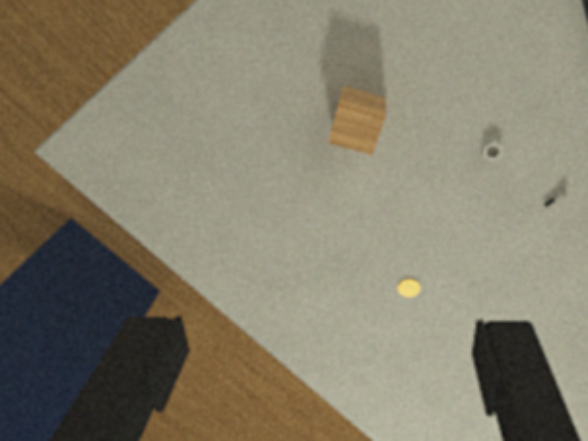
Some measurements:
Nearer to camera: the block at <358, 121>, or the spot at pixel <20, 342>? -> The block at <358, 121>.
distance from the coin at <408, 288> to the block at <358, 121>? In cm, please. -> About 20.2 cm.
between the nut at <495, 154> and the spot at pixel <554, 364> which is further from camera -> The spot at pixel <554, 364>.
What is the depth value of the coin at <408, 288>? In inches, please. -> About 18.9 in.
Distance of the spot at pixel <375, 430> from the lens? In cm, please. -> About 61.5 cm.
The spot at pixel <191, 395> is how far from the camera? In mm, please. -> About 2133 mm.
